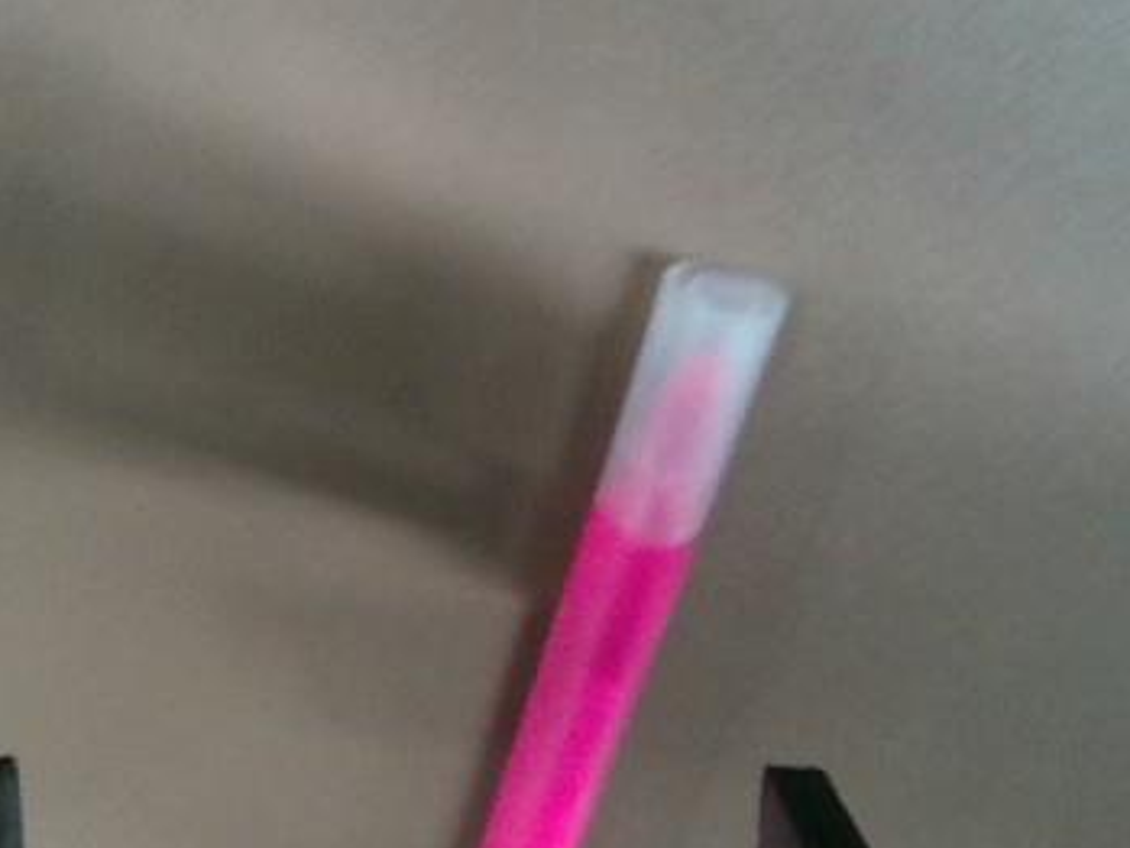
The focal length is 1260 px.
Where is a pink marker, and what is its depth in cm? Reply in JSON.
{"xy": [713, 322], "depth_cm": 15.7}
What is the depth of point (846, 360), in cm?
16.6
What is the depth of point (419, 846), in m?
0.219
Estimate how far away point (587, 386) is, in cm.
17.0
